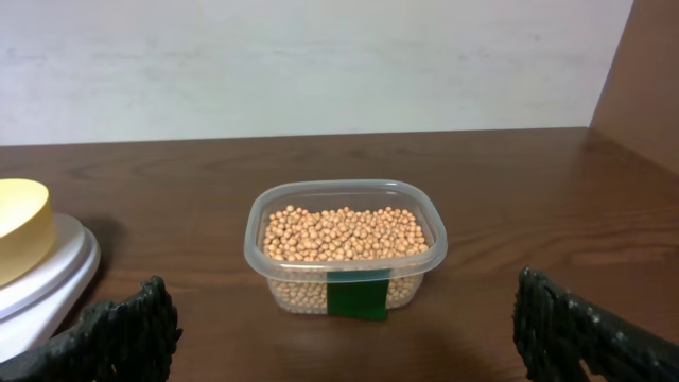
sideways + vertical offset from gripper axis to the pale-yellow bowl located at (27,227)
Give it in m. Left by 0.240 meters / down by 0.065 meters.
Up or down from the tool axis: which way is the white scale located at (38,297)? Down.
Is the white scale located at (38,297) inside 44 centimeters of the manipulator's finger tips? Yes.
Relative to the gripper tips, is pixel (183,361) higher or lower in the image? Lower.
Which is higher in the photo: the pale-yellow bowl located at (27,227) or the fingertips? The pale-yellow bowl located at (27,227).
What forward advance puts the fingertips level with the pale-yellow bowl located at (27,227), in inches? 6.0 inches.
